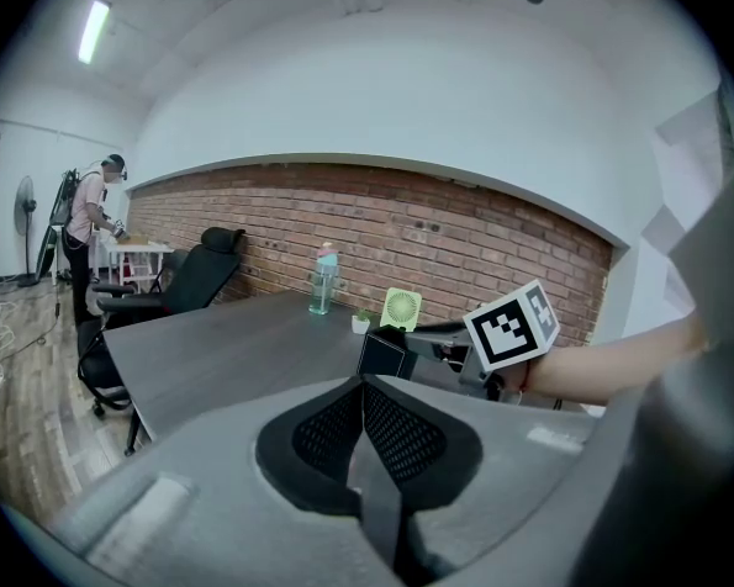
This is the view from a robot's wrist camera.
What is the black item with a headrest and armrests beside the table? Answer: An office chair
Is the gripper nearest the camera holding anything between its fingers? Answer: No, its black fingers don't appear to be holding any object.
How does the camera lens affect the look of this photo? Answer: Wide fisheye distortion with dark corners
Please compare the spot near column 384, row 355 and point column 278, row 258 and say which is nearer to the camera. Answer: The spot near column 384, row 355.
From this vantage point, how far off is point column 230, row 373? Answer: 0.294 meters.
